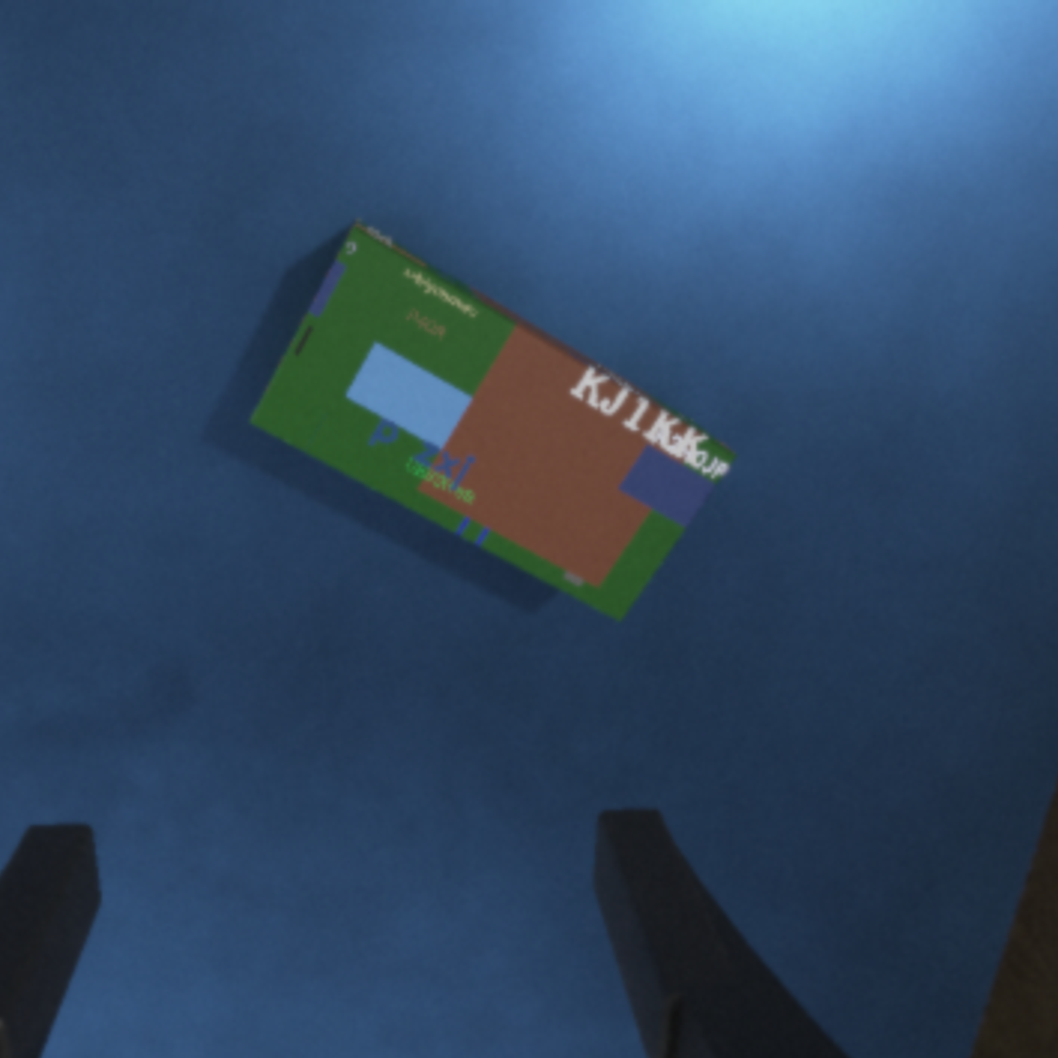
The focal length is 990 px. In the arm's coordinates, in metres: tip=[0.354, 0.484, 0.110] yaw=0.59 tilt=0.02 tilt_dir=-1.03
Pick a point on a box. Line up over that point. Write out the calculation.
Box: pixel (488, 425)
Going straight down, the gripper lands at: (365, 453)
Gap right in the image ≈ 0.031 m
Gap up in the image ≈ 0.017 m
Image right, in the arm's axes = (cos(yaw), sin(yaw)) = (cos(0.59), sin(0.59)) = (0.831, 0.556)
Image up, in the arm's axes = (-sin(yaw), cos(yaw)) = (-0.556, 0.831)
Move = gap right × image right + gap up × image up = 0.031 × (0.831, 0.556) + 0.017 × (-0.556, 0.831) = (0.016, 0.031) m
New position = tip + move = (0.354, 0.484) + (0.016, 0.031) = (0.370, 0.515) m
Length of the move = √(0.016² + 0.031²) = 0.035 m
Already lined up (within 0.02 m)? 0.035 ≥ 0.02, so no
